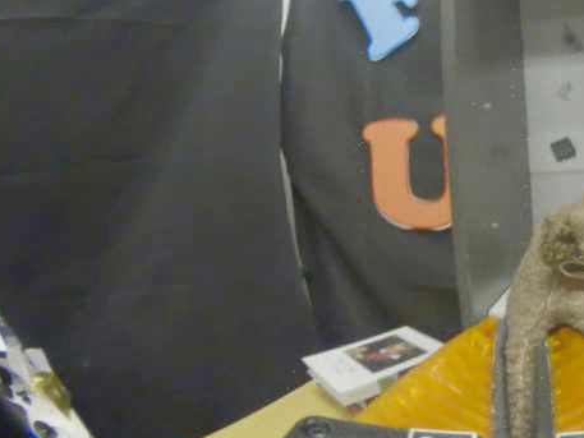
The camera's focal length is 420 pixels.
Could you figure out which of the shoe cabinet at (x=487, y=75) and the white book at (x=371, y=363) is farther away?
the white book
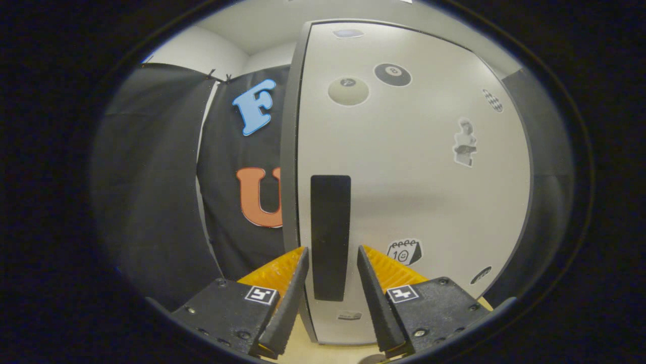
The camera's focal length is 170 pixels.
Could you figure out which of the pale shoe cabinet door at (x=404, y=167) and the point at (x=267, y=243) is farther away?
the point at (x=267, y=243)
